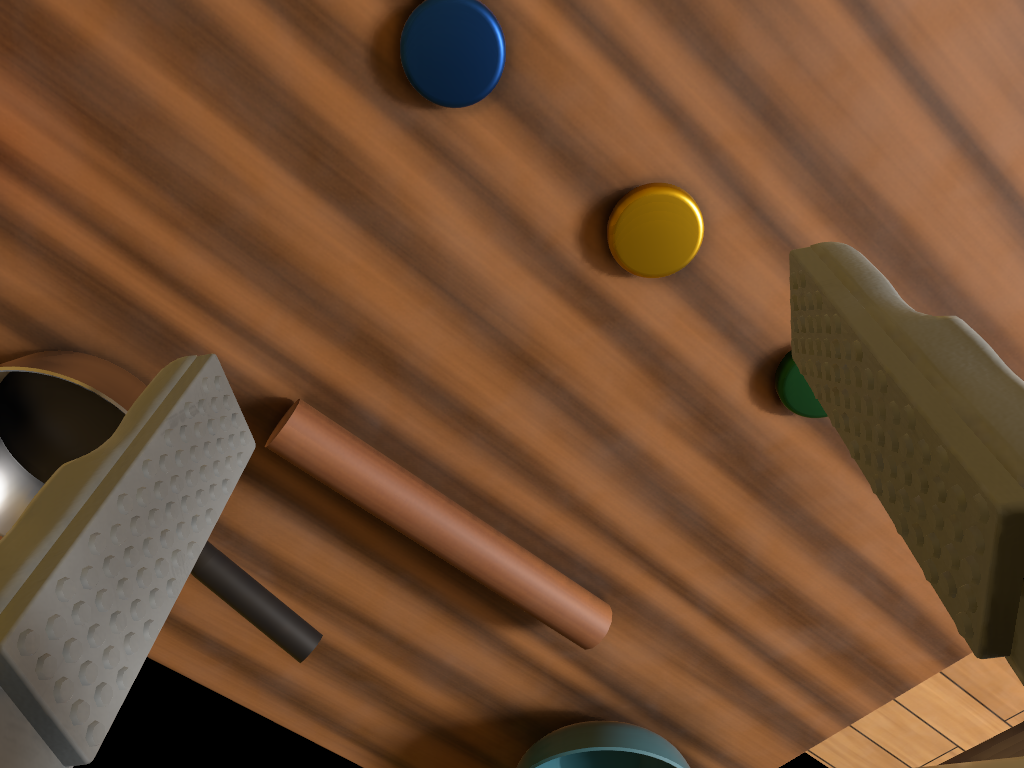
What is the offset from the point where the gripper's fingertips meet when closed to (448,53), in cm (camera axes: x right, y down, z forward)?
(-2.9, -15.5, 23.3)

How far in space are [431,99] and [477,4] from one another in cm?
4.9

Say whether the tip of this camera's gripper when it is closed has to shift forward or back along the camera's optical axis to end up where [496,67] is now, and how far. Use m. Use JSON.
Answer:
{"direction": "forward", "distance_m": 0.235}

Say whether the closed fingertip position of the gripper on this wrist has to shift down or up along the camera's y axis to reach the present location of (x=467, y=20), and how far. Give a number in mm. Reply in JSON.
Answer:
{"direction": "up", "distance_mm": 167}

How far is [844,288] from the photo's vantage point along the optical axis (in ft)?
0.389

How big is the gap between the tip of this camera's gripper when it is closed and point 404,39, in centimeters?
28.5

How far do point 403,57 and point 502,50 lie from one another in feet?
0.158

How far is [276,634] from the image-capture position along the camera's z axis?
491 mm

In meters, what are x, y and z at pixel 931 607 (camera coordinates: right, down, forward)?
(0.302, 0.161, 0.564)

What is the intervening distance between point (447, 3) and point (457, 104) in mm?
46

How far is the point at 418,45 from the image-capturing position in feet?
1.238

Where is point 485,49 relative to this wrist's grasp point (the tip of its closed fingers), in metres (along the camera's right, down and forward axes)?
(-0.011, -0.156, 0.231)

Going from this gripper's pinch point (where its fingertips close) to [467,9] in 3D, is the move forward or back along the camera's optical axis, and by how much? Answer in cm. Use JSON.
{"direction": "forward", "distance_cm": 22.3}

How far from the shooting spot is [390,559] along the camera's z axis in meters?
0.554

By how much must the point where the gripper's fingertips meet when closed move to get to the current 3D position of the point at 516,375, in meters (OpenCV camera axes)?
(0.005, 0.000, 0.331)

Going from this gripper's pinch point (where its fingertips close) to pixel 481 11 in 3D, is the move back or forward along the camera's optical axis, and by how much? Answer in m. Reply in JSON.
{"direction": "forward", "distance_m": 0.223}

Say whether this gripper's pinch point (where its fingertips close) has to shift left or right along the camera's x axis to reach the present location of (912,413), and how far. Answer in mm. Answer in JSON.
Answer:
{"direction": "right", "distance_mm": 49}

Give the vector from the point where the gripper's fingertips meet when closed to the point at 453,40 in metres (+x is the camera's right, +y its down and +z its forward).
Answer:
(-0.026, -0.160, 0.230)

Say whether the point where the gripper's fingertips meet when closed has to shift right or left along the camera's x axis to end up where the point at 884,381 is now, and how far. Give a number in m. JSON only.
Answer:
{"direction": "right", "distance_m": 0.049}

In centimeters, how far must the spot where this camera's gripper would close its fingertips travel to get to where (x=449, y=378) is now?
33.5
